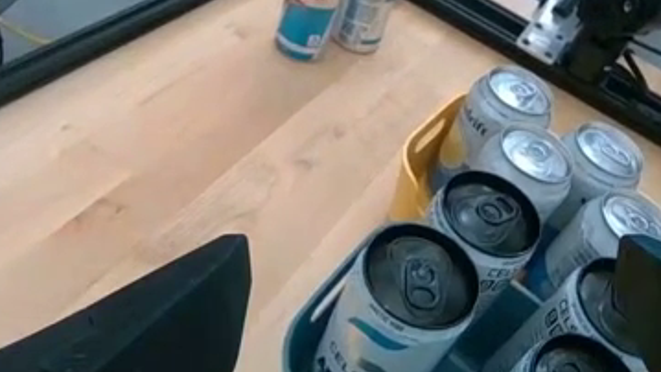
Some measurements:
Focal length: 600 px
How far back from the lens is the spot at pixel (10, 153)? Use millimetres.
Approximately 445 millimetres.
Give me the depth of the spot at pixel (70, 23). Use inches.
Approximately 71.7 inches.
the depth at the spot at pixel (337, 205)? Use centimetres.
Approximately 48.5 centimetres.
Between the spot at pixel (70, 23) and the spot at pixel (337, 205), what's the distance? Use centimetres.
Approximately 162.3 centimetres.
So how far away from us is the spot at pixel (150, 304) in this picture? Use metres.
Approximately 0.079 metres.
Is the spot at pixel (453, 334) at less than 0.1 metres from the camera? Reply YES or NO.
NO.
